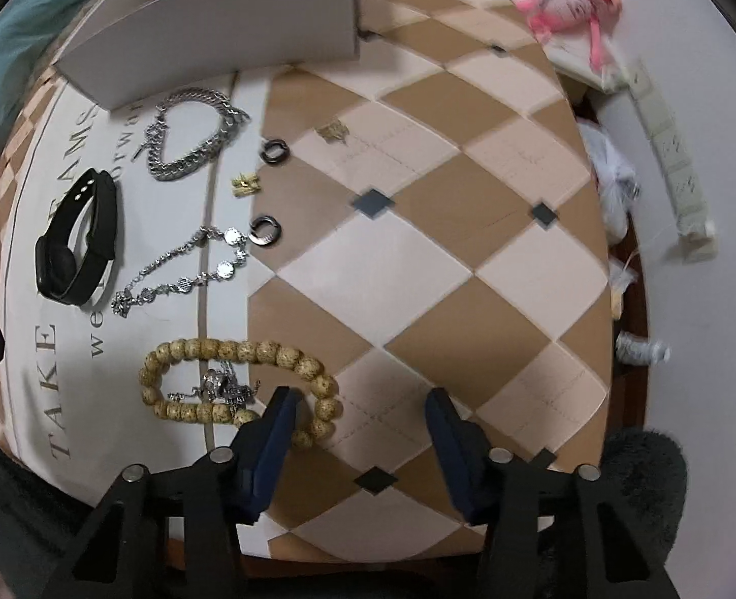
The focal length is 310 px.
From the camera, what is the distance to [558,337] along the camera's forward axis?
12.9cm

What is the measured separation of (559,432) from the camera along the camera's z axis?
0.409 ft

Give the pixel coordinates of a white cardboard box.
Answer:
[220, 35]

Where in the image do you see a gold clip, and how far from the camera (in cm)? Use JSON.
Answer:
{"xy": [245, 185], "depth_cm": 13.3}

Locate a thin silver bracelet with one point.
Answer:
(184, 269)

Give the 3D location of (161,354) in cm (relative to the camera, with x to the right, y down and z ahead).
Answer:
(-9.5, 2.4, 12.0)

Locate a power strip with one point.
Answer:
(672, 161)

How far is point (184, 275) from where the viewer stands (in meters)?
0.128

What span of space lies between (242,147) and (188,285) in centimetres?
7.3

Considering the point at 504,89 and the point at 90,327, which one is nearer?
the point at 90,327

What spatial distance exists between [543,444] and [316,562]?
0.128 meters

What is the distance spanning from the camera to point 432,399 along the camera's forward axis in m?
0.107

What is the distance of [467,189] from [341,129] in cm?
6.7

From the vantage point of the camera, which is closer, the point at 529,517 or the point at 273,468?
the point at 529,517

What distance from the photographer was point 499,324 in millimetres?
129

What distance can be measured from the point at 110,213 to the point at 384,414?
0.178 m

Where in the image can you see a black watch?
(77, 237)

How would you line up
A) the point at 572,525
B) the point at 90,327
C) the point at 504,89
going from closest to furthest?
the point at 572,525 → the point at 90,327 → the point at 504,89

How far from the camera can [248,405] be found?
0.123 meters

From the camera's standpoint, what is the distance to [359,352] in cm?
12.7

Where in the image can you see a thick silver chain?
[191, 134]

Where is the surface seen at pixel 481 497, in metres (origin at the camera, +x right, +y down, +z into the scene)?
(0.029, 0.048, 0.063)

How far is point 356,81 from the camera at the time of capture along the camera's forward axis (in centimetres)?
14.2
